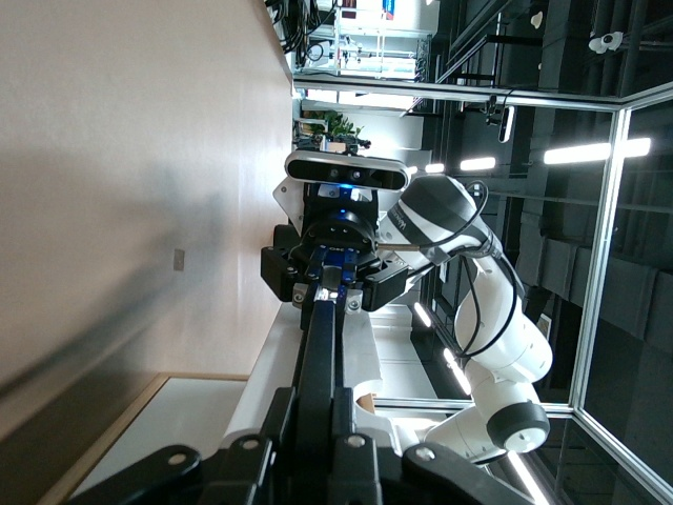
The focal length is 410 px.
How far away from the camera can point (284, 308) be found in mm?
282

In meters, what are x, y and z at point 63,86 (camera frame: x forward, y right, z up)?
(0.242, -0.166, 0.102)

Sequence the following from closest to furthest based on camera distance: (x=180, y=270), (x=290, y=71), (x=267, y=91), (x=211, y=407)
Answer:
(x=211, y=407), (x=180, y=270), (x=267, y=91), (x=290, y=71)

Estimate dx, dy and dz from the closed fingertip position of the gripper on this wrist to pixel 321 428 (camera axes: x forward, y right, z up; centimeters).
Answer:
(-2.9, 0.4, 0.5)

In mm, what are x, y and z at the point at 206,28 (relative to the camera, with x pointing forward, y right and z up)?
(494, -163, 279)

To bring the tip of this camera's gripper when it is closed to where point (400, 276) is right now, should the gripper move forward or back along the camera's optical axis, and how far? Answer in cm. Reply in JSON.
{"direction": "forward", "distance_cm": 14.9}

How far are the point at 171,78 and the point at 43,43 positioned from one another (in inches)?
7.15

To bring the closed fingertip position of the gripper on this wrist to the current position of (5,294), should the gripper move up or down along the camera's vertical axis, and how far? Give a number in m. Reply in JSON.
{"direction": "up", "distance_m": 0.043}

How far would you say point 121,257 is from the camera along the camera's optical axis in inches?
12.61

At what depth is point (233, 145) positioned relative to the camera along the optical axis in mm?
660

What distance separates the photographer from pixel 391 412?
1603 millimetres

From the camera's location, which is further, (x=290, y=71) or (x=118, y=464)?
(x=290, y=71)

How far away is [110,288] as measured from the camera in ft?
1.006

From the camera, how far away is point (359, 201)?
12.77 inches

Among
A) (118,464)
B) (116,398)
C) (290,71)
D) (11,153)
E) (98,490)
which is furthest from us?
(290,71)

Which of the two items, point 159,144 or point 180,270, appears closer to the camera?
point 159,144

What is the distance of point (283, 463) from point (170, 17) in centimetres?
41.9

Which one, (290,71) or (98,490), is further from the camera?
(290,71)

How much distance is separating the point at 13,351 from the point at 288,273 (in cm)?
16.1

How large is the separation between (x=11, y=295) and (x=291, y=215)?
19.5 cm

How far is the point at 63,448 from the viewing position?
26.0 centimetres

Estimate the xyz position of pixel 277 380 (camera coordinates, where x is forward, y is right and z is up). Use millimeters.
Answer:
(188, -29, -57)

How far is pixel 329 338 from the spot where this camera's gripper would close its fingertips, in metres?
0.033

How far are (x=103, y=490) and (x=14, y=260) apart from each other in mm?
170

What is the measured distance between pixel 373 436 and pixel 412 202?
14.47 inches

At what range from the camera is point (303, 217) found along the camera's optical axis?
33.3cm

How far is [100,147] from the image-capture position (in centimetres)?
28.3
